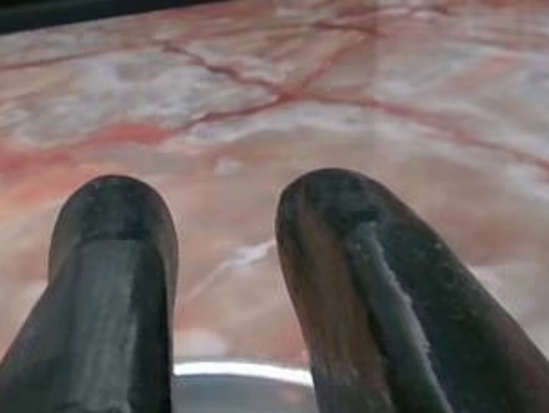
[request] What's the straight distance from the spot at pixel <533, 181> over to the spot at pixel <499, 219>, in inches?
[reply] About 1.9 inches.
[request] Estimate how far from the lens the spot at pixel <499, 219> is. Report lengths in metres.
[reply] About 0.371 metres.
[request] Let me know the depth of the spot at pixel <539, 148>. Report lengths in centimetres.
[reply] About 43.8 centimetres.
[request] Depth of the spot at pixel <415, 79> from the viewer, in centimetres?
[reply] About 54.9 centimetres.
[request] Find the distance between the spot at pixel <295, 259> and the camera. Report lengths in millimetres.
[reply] About 102 millimetres.
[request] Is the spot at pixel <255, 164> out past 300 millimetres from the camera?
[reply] Yes.
